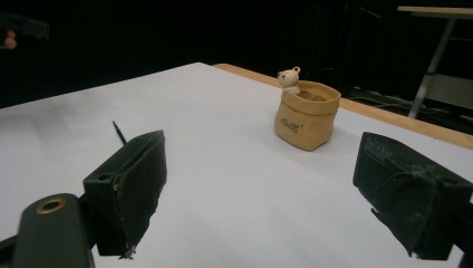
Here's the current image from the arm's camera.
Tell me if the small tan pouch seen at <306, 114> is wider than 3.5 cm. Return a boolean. True
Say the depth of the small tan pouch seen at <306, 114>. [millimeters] 317
